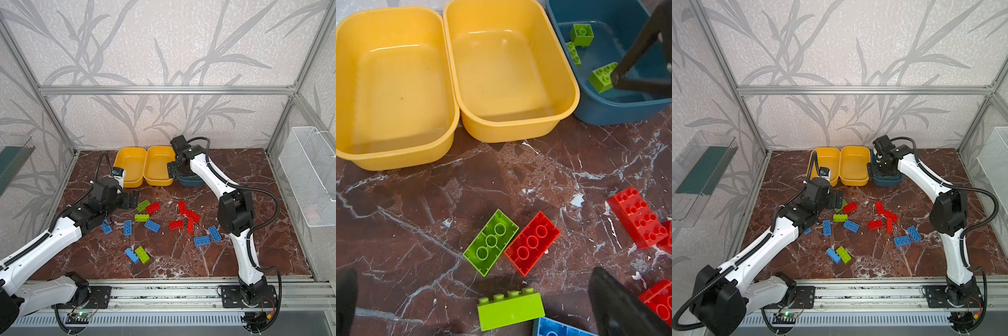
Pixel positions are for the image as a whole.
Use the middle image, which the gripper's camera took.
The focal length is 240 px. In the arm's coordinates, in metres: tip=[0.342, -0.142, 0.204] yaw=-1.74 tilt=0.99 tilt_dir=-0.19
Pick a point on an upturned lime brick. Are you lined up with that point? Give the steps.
Upturned lime brick: pixel (491, 243)
Going straight down, the gripper lands at: (465, 290)
Offset right in the picture ≈ 0.029 m
Offset up in the picture ≈ 0.045 m
Picture right, in the arm's axes = (cos(yaw), sin(yaw)) = (cos(-1.74), sin(-1.74)) = (-0.168, -0.986)
Picture up, in the arm's axes = (-sin(yaw), cos(yaw)) = (0.986, -0.168)
Move = offset right × picture right + offset up × picture up = 0.029 × (-0.168, -0.986) + 0.045 × (0.986, -0.168) = (0.039, -0.036) m
Goal = tip + move = (0.342, -0.142) + (0.039, -0.036) = (0.381, -0.178) m
Distance to move = √(0.039² + (-0.036)²) = 0.053 m
Lined up (within 0.02 m)? 0.053 ≥ 0.02, so no
